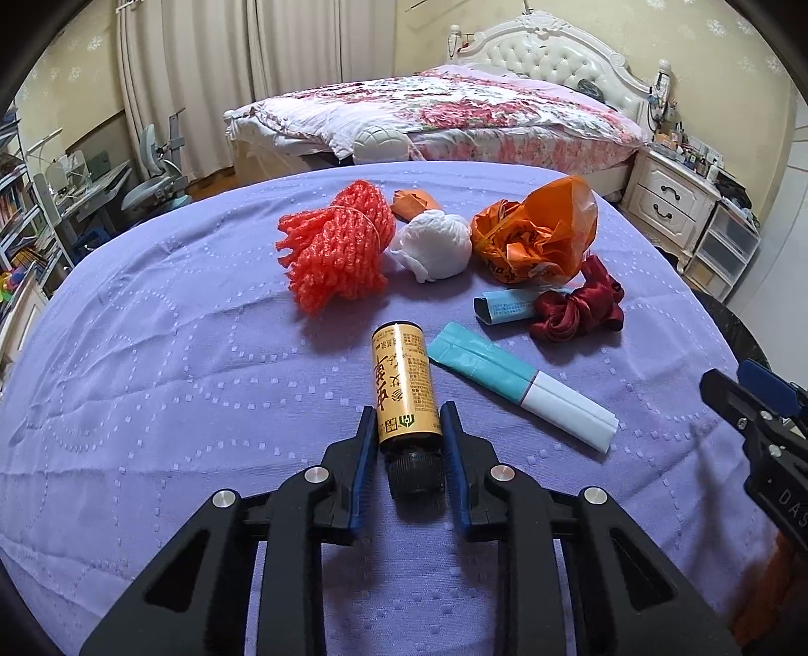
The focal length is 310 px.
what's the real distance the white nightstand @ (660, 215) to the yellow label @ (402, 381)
approx. 187.2 centimetres
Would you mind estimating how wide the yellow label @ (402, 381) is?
approx. 2.2 centimetres
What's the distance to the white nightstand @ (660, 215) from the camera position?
approx. 116.7 centimetres
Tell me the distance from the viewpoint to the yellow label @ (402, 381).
approx. 11.3 centimetres
